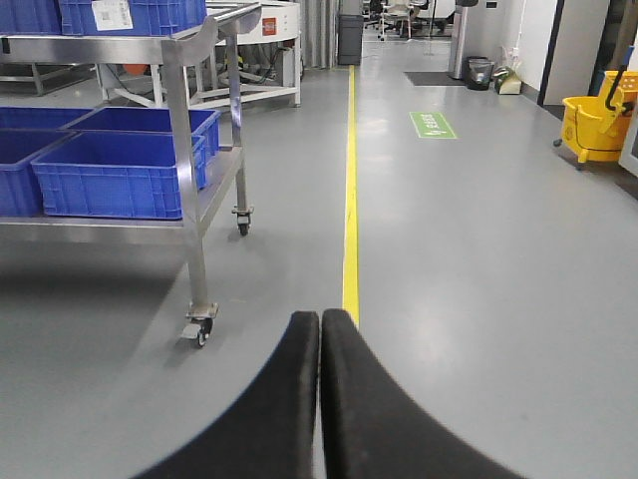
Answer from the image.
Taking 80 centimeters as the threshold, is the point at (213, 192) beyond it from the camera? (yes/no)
Yes.
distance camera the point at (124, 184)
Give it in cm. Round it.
142
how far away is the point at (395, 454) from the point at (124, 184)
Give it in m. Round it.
1.48
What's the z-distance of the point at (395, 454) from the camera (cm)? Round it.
6
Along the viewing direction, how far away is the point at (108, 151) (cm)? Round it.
172
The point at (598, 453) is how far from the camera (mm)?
1215
